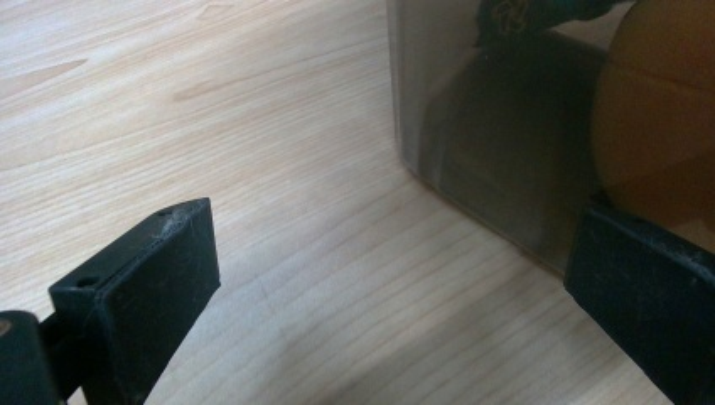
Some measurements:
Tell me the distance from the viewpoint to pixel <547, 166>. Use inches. Estimated at 3.6 inches.
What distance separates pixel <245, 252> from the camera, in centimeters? The camera is 13.9 centimeters from pixel <245, 252>.
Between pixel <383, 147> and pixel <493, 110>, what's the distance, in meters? They're about 0.072 meters apart.
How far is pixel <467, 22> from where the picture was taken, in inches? About 3.3 inches from the camera.
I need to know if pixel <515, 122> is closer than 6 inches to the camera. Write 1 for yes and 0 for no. 1
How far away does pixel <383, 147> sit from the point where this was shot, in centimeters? 16.0 centimeters, roughly.
